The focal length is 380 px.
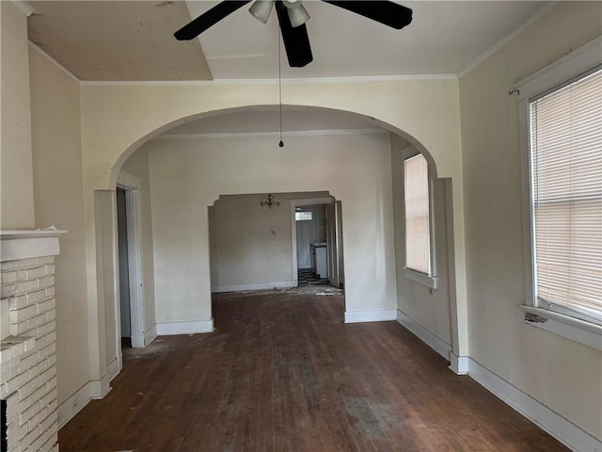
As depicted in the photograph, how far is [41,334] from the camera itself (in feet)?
7.08

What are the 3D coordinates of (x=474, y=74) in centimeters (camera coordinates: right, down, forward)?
(146, -127, 316)

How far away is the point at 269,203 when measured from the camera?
8914mm

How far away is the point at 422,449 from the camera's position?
2.33 m

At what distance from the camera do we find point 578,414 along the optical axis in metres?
2.18

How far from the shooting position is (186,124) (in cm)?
464

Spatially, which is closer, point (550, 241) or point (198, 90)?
point (550, 241)

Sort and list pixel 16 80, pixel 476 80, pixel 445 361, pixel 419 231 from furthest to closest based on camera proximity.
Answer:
1. pixel 419 231
2. pixel 445 361
3. pixel 476 80
4. pixel 16 80

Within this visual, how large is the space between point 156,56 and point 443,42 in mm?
2108

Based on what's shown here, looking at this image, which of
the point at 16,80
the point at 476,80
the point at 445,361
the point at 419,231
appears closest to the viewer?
the point at 16,80

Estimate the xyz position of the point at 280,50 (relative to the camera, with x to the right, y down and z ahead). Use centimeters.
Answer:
(-15, -129, 278)

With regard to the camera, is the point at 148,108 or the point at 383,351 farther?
the point at 383,351

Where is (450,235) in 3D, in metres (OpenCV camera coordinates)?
(1.38, 0.09, 3.48)

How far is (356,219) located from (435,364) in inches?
88.3

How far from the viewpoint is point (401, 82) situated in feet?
11.2

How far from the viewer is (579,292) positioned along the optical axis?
7.02 ft

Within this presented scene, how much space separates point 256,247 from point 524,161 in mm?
6907

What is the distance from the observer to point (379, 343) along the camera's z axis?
4.38 m

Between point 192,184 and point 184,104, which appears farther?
point 192,184

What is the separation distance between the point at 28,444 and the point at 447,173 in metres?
3.49

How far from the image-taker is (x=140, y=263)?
457 cm

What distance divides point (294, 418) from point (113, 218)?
8.08 ft

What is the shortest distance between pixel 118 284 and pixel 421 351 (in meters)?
3.24
